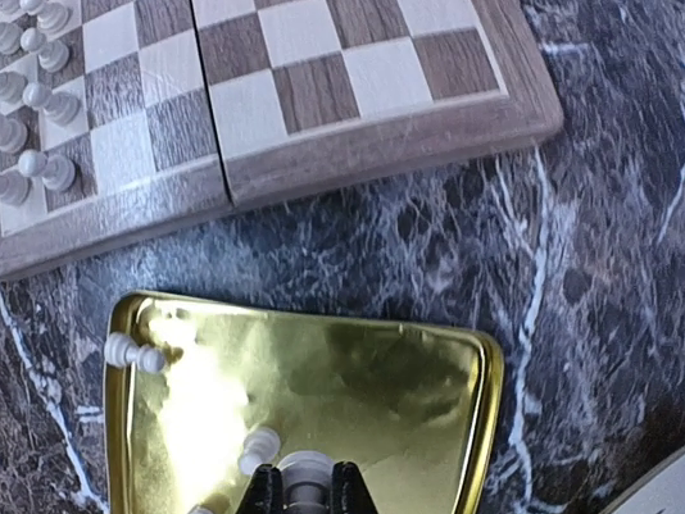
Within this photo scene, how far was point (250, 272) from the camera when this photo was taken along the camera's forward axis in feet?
0.63

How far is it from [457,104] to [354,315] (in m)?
0.10

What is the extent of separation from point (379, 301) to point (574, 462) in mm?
133

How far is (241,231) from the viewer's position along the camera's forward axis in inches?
7.55

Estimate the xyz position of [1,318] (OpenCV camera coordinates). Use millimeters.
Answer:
(-191, 35, 194)

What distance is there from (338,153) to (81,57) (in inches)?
5.31

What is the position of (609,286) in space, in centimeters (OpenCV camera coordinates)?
(13.1, 1.4, 18.8)

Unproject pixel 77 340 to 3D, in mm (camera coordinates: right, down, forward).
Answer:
(-134, 43, 193)

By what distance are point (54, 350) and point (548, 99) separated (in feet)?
0.88

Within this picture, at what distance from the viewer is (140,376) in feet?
0.62

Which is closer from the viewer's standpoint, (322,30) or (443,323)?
(322,30)

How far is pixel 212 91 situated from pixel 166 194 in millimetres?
47

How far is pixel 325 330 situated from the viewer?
0.612 ft

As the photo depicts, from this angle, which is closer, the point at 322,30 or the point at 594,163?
the point at 322,30

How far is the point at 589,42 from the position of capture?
0.623 ft

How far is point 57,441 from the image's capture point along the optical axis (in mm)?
192

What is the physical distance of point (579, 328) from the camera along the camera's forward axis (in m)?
0.19

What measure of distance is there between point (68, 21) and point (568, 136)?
0.26 m

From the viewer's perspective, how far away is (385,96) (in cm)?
16.6

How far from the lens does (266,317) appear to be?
0.19m

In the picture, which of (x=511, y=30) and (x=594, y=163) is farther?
(x=594, y=163)
